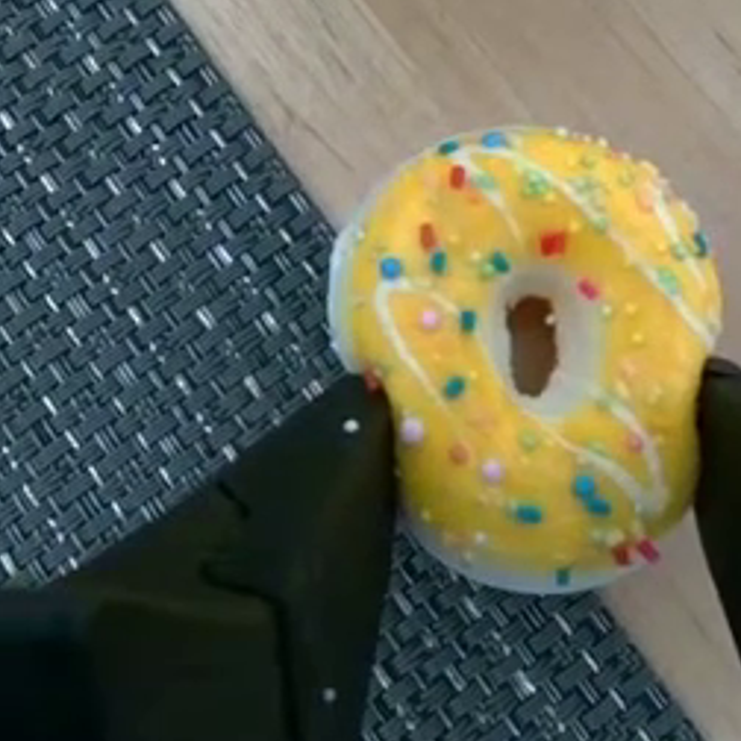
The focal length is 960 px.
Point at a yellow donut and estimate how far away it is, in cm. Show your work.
Pixel: (521, 216)
Edges: (524, 130), (524, 589)
Size in pixels = 589 − 130 = 459 px
Physical size ≈ 4.6 cm
Depth = focal length × physical size / size in pixels = 960 × 4.6 / 459 = 9.6 cm
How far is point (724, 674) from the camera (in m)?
0.11
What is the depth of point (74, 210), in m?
0.12
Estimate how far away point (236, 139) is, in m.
0.12
